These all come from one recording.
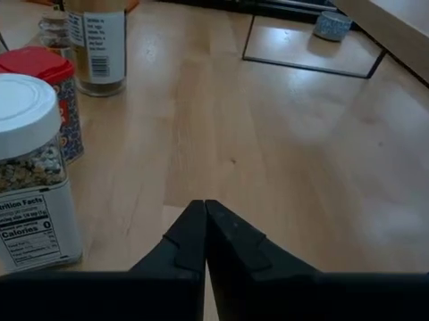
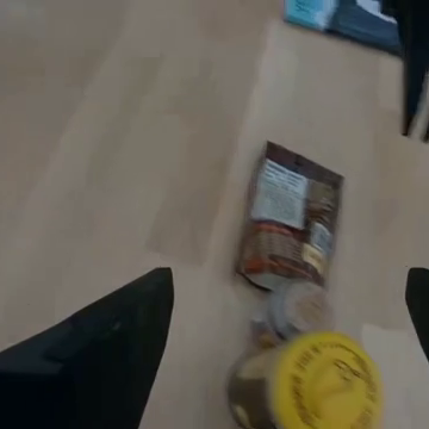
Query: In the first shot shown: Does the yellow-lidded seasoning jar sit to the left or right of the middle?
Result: left
